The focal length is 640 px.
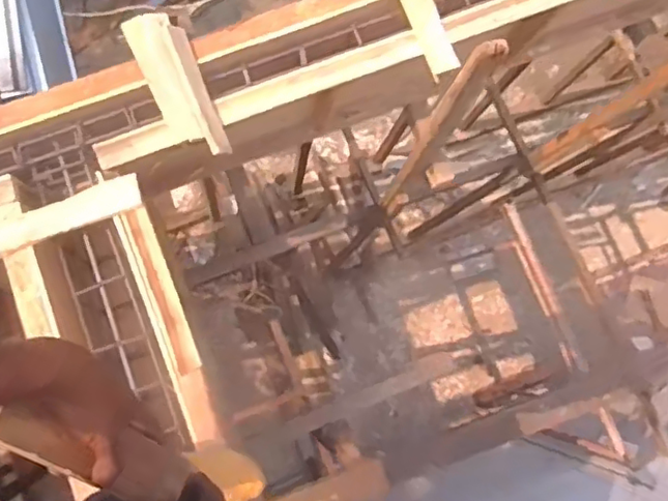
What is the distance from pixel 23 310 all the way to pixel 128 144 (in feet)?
1.405

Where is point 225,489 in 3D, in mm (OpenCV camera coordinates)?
(-228, 472, 1305)

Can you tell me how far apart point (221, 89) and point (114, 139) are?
275 millimetres

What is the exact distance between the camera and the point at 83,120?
1413 millimetres

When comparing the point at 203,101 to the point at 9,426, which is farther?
the point at 203,101

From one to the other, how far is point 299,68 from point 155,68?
1.126ft

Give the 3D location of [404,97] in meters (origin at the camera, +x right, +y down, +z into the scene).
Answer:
(0.186, -0.436, 1.793)

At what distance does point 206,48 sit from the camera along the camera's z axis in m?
1.461

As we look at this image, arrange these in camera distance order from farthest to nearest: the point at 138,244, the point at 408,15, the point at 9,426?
the point at 408,15 > the point at 138,244 > the point at 9,426

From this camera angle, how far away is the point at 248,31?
1501mm

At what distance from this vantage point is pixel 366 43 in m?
1.548

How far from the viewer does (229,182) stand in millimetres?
1882

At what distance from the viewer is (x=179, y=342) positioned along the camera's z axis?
1.371 m

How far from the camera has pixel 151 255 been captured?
4.516 feet

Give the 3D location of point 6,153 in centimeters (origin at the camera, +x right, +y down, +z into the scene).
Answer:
(-76.7, -22.8, 138.4)

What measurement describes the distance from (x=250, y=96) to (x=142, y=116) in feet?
0.846

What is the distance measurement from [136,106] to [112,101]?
58 millimetres

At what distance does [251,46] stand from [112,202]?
499mm

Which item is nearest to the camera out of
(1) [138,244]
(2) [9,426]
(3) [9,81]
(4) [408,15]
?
(2) [9,426]

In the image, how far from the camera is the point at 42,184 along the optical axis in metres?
1.439

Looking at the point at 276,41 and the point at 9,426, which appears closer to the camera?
the point at 9,426

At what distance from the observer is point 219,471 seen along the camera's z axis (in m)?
1.314
